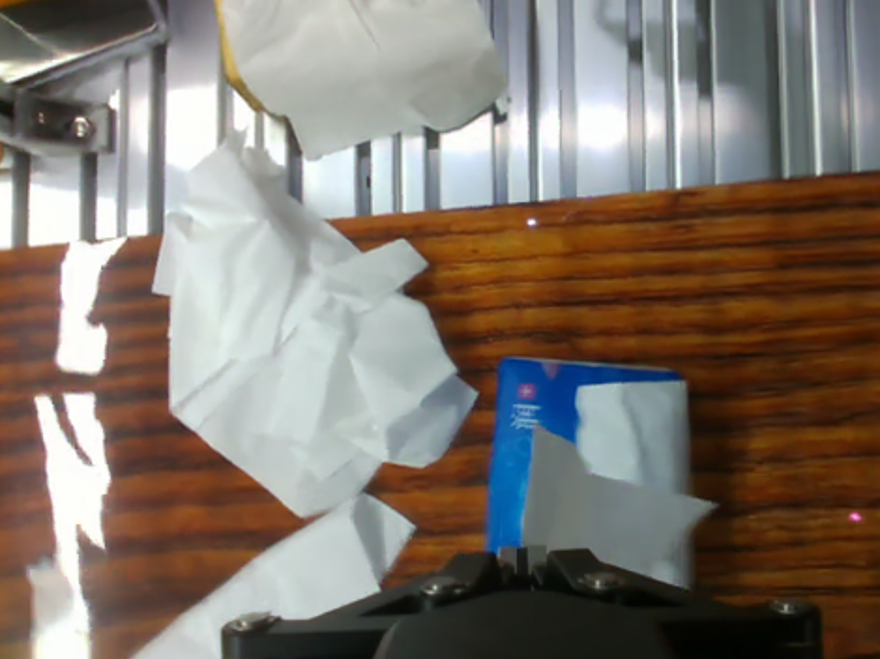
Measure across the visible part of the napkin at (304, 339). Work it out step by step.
True size ≈ 20.0 cm
Edges: (165, 229), (443, 450)
Apparent size = √((443 - 165)² + (450 - 229)²) = 355 px
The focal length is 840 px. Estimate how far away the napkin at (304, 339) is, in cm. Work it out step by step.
Depth = focal length × true size / apparent size = 840 × 20.0 / 355 = 47.3 cm
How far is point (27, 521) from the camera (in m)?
0.475
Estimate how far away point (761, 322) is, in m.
0.477
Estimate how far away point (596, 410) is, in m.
0.416
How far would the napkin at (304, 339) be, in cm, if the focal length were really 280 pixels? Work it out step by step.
Depth = focal length × true size / apparent size = 280 × 20.0 / 355 = 15.8 cm
